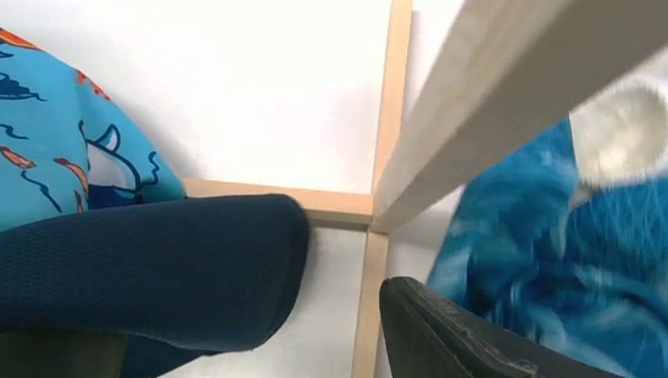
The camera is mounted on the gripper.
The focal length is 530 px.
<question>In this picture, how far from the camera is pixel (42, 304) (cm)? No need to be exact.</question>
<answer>The depth is 8 centimeters.</answer>
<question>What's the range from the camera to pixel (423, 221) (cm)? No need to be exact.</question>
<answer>Maybe 33 centimeters.</answer>
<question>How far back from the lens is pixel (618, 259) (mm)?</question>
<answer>Depth: 229 millimeters.</answer>
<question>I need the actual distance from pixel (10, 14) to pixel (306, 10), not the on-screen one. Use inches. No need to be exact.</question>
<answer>About 8 inches apart.</answer>
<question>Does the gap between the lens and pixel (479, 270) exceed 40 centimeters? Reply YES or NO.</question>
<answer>NO.</answer>
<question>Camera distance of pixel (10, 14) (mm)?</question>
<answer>Pixel (10, 14) sits about 353 millimeters away.</answer>
